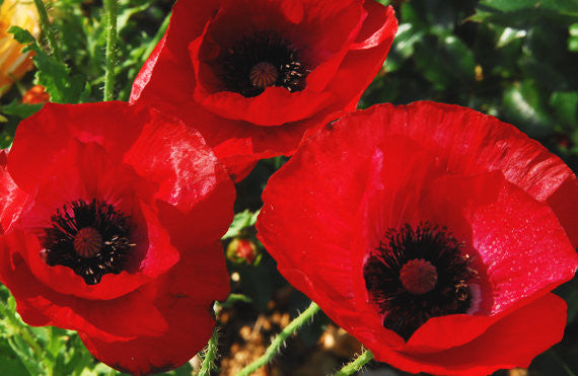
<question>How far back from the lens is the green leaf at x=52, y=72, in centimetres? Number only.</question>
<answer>24.3</answer>
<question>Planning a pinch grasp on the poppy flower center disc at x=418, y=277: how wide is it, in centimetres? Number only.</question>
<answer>2.4</answer>
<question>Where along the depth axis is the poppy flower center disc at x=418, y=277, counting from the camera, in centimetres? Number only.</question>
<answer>22.0</answer>
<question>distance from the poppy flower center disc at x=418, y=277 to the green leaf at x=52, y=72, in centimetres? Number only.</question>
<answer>10.3</answer>
